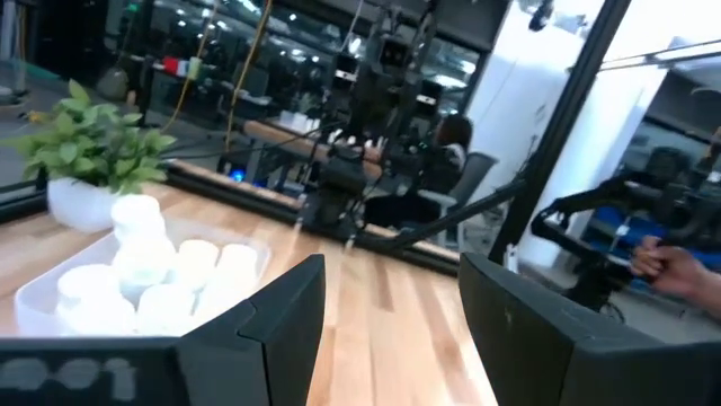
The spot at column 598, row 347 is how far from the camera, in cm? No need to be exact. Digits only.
5

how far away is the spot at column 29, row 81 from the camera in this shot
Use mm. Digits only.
3981

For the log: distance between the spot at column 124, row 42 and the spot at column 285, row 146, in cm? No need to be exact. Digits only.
326

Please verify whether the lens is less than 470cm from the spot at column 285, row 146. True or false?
True.

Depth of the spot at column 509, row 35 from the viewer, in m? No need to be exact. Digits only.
3.38

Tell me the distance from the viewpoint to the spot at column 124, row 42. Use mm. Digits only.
3972

